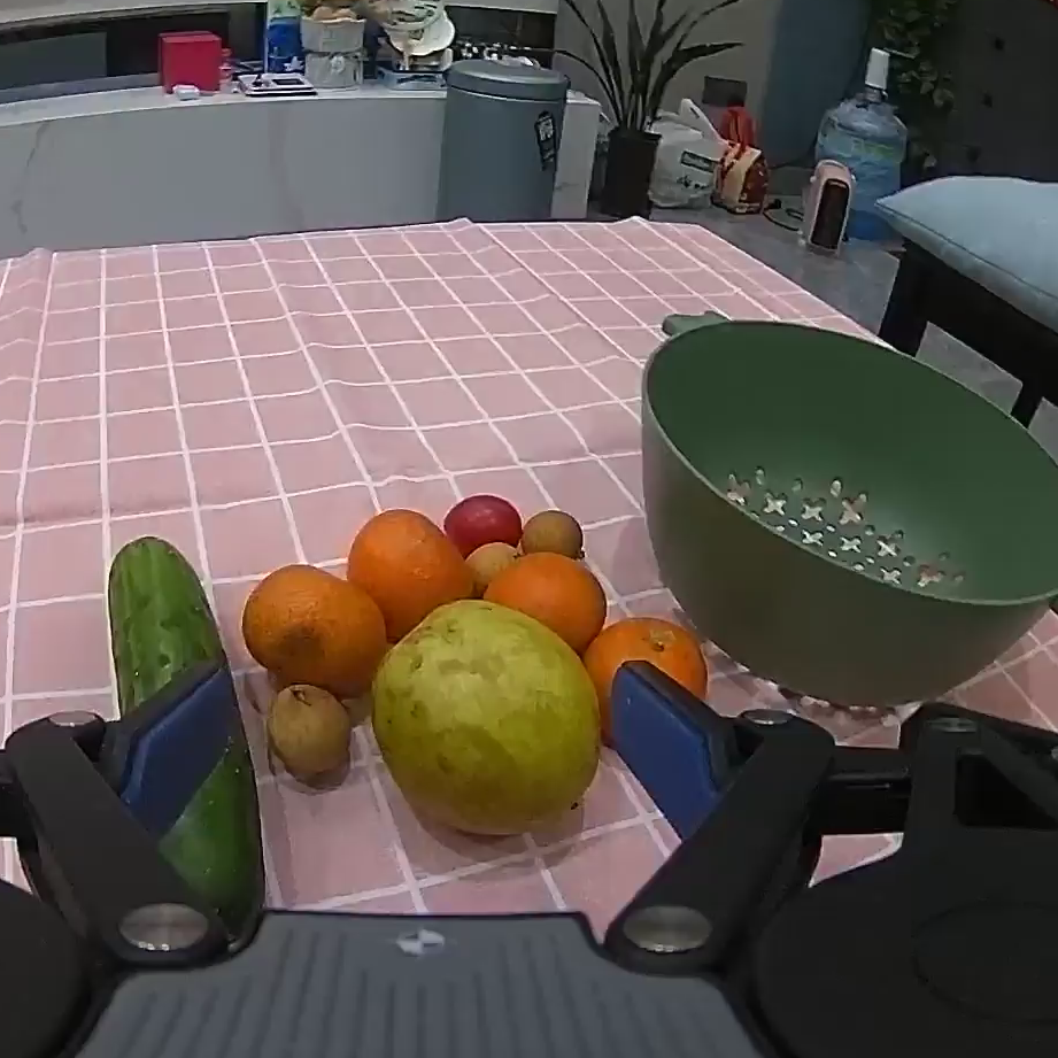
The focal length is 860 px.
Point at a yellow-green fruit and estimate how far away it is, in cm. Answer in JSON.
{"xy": [481, 704], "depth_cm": 22.4}
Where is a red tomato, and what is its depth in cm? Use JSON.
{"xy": [481, 518], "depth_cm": 34.0}
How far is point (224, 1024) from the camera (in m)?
0.049
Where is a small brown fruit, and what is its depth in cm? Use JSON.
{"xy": [309, 725], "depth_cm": 25.1}
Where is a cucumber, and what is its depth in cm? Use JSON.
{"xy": [162, 627], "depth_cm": 25.8}
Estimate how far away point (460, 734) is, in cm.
22.2
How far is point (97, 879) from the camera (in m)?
0.065
